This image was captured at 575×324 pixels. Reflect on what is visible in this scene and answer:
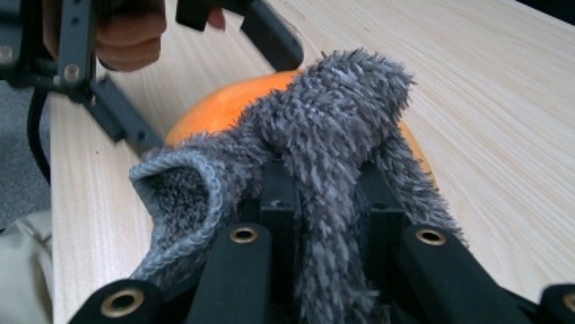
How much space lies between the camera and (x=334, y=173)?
0.079 m

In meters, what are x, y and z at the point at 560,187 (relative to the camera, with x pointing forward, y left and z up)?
(0.248, -0.196, -0.019)

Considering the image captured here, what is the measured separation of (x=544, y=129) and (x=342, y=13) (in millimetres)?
267

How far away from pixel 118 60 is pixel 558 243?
291 mm

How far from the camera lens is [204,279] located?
5.9 centimetres

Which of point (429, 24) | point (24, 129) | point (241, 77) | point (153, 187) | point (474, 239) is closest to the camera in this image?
point (153, 187)

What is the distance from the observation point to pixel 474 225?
223 mm

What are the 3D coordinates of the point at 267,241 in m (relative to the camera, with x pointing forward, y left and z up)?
(0.067, 0.004, -0.015)

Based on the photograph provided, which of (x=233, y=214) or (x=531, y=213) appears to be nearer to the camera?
(x=233, y=214)

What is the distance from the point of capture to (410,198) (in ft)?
0.301

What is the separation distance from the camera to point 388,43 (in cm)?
38.9

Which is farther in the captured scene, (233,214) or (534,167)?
(534,167)

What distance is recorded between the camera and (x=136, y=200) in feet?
0.747

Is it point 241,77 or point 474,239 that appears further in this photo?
point 241,77

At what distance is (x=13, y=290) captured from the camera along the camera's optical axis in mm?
270

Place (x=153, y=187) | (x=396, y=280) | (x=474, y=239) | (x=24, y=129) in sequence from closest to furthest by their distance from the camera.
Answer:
(x=396, y=280) < (x=153, y=187) < (x=474, y=239) < (x=24, y=129)

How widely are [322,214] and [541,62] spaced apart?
1.369ft

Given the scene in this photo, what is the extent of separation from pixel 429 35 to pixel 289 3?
185 mm

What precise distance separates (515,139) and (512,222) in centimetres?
9.1

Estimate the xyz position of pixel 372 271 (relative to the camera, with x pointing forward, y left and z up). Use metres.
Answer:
(0.075, -0.019, -0.024)

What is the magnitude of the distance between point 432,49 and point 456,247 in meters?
0.371

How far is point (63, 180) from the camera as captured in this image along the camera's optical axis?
0.778 ft

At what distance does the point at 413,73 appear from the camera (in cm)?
34.8
